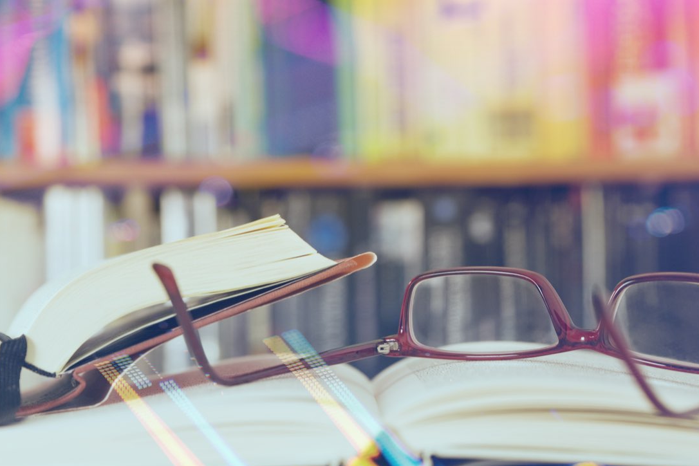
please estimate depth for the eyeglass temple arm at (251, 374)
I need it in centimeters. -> 26
